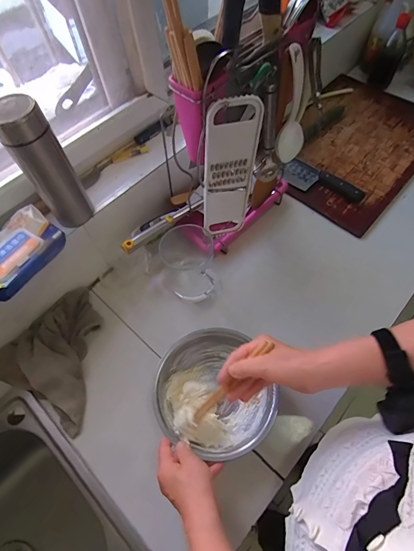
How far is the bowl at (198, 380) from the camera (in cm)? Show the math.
Opposite edges: (215, 328), (215, 462)
True size ≈ 23.4 cm
Size in the image = 462 − 328 = 134 px
Focal length ≈ 320 px
Distance from the camera = focal length × true size / size in the image = 320 × 23.4 / 134 = 55.9 cm
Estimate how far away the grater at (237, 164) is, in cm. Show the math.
Opposite edges: (236, 96), (224, 233)
True size ≈ 22.9 cm
Size in the image = √((236 − 224)² + (233 − 96)²) = 138 px
Distance from the camera = focal length × true size / size in the image = 320 × 22.9 / 138 = 53.1 cm
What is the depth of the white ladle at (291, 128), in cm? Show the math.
Opposite edges: (300, 45), (282, 164)
True size ≈ 20.0 cm
Size in the image = √((300 − 282)² + (164 − 45)²) = 120 px
Distance from the camera = focal length × true size / size in the image = 320 × 20.0 / 120 = 53.3 cm
